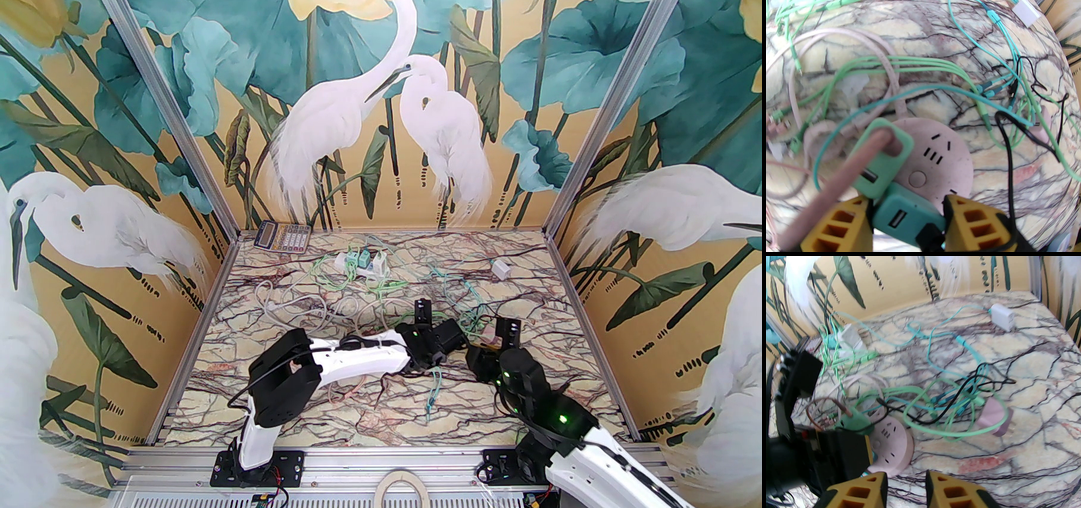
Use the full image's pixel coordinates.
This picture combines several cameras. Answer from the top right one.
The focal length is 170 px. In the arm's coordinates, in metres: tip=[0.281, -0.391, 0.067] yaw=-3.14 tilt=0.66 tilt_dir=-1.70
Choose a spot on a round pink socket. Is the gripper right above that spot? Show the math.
Round pink socket: at (938, 157)
Spot straight below the gripper: (900, 196)
Gap right in the image ≈ 0.034 m
Gap up in the image ≈ 0.023 m
Image right, in the arm's axes = (cos(yaw), sin(yaw)) = (cos(-3.14), sin(-3.14)) = (-1.000, -0.002)
Image up, in the arm's axes = (-sin(yaw), cos(yaw)) = (0.002, -1.000)
Move = gap right * image right + gap up * image up = 0.034 * (-1.000, -0.002) + 0.023 * (0.002, -1.000) = (-0.034, -0.023) m
Goal = tip + move = (0.281, -0.391) + (-0.034, -0.023) = (0.247, -0.414) m
Distance to move = sqrt((-0.034)^2 + (-0.023)^2) = 0.041 m
Lined up (within 0.02 m)? 0.041 >= 0.02, so no
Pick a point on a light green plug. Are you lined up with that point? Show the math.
Light green plug: at (881, 157)
Spot straight below the gripper: (900, 196)
Gap right in the image ≈ -0.011 m
Gap up in the image ≈ 0.025 m
Image right, in the arm's axes = (cos(yaw), sin(yaw)) = (cos(-3.14), sin(-3.14)) = (-1.000, -0.002)
Image up, in the arm's axes = (-sin(yaw), cos(yaw)) = (0.002, -1.000)
Move = gap right * image right + gap up * image up = -0.011 * (-1.000, -0.002) + 0.025 * (0.002, -1.000) = (0.011, -0.025) m
Goal = tip + move = (0.281, -0.391) + (0.011, -0.025) = (0.292, -0.416) m
Distance to move = sqrt(0.011^2 + (-0.025)^2) = 0.027 m
Lined up (within 0.02 m)? 0.027 >= 0.02, so no
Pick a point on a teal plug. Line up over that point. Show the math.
Teal plug: at (906, 219)
Spot straight below the gripper: (900, 196)
Gap right in the image ≈ 0.002 m
Gap up in the image ≈ -0.010 m
Image right, in the arm's axes = (cos(yaw), sin(yaw)) = (cos(-3.14), sin(-3.14)) = (-1.000, -0.002)
Image up, in the arm's axes = (-sin(yaw), cos(yaw)) = (0.002, -1.000)
Move = gap right * image right + gap up * image up = 0.002 * (-1.000, -0.002) + (-0.010) * (0.002, -1.000) = (-0.002, 0.010) m
Goal = tip + move = (0.281, -0.391) + (-0.002, 0.010) = (0.279, -0.381) m
Distance to move = sqrt((-0.002)^2 + 0.010^2) = 0.010 m
Already lined up (within 0.02 m)? 0.010 < 0.02, so yes
